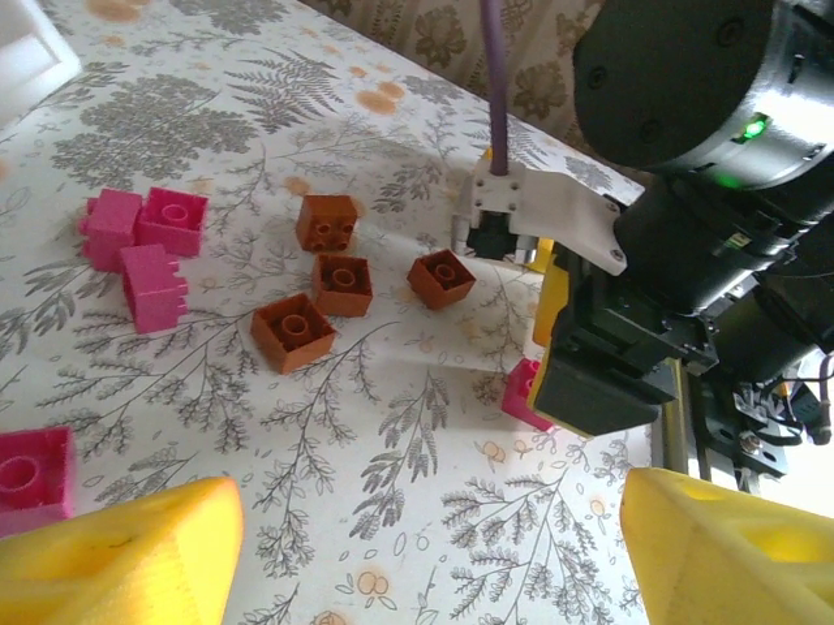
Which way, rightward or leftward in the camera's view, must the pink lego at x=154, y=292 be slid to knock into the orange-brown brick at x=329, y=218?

rightward

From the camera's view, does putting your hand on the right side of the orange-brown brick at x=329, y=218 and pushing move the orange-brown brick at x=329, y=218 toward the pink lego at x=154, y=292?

yes

